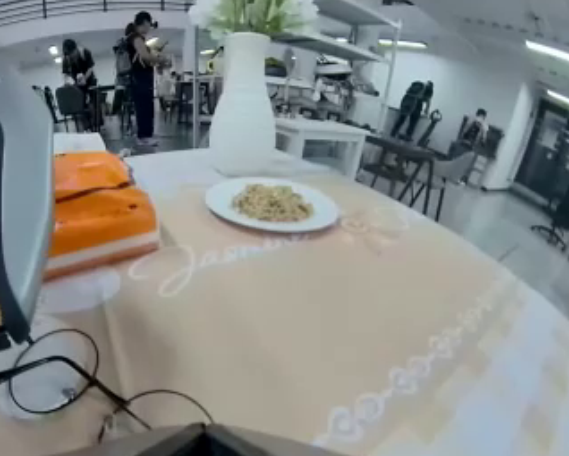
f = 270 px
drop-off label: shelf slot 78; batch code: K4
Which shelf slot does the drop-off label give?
Shelf slot 78
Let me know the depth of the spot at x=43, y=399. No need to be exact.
The depth of the spot at x=43, y=399 is 8 cm.
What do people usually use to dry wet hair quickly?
A hair dryer
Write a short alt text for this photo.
A plate of food and a white vase of flowers on a cloth-covered table in a busy workspace.
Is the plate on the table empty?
No, there's food on it.
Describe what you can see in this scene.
A table with a beige cloth holds a white plate of food, a white vase of flowers and an orange and white package. Behind it is a large indoor workspace with shelves, tables and chairs, and several people are in the background.
